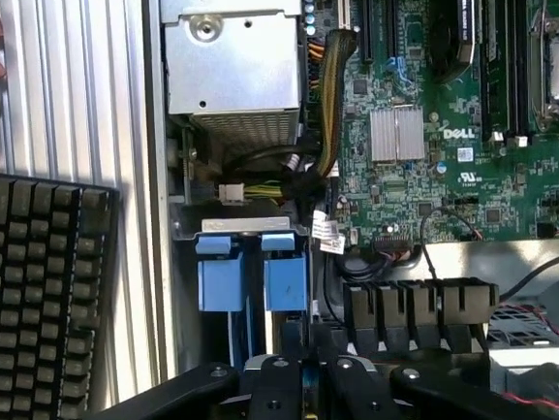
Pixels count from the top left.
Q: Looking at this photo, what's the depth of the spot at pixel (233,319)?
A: Roughly 0.22 metres.
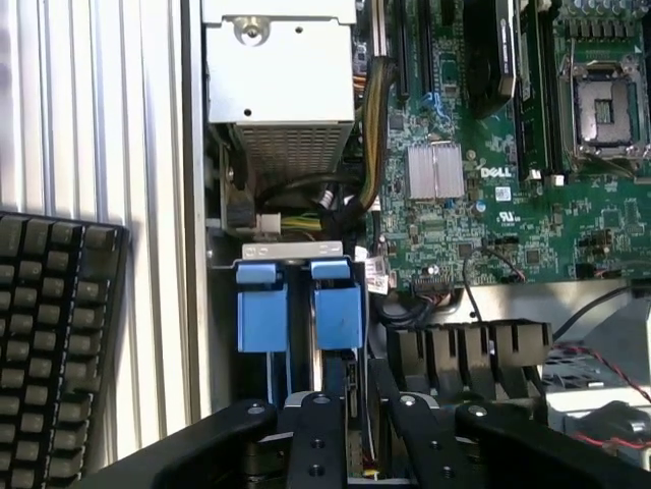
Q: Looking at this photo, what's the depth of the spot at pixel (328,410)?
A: Roughly 0.10 metres.
